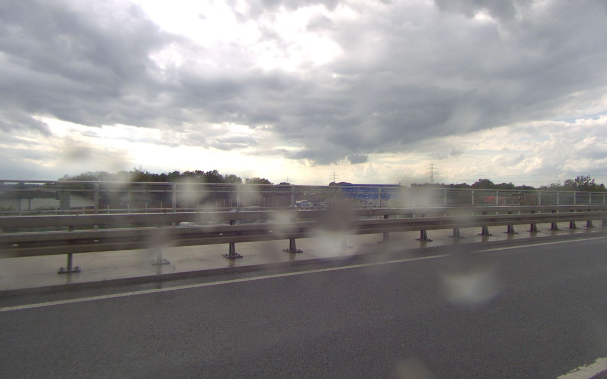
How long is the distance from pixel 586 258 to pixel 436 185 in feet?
24.6

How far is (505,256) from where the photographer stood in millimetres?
8030

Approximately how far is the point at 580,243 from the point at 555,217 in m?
3.24

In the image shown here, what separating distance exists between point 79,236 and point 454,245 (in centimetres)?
792

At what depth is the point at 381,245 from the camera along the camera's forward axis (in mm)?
8743

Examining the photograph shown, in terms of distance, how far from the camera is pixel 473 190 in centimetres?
1634

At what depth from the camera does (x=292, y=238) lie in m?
7.69

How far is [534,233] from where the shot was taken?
11.3 meters

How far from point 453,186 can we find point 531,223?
3.40 m

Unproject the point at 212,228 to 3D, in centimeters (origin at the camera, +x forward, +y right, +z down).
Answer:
(636, -160, 65)

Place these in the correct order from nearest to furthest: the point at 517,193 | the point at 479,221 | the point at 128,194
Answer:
the point at 128,194 → the point at 479,221 → the point at 517,193

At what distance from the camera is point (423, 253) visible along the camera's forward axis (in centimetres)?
782

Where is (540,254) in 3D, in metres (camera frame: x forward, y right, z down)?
(8.16, 5.03, 1.33)

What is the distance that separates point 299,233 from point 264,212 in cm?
81

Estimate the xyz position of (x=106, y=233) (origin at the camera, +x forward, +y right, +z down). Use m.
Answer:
(5.47, -3.00, 0.65)

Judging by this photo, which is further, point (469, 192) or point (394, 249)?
point (469, 192)

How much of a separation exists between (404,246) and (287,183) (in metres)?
4.20

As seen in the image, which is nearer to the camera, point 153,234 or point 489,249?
point 153,234

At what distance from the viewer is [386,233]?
10.2 metres

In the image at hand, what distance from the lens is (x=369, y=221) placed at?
8.51 meters

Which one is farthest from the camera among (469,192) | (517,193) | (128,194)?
(517,193)

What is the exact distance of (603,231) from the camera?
41.2 ft
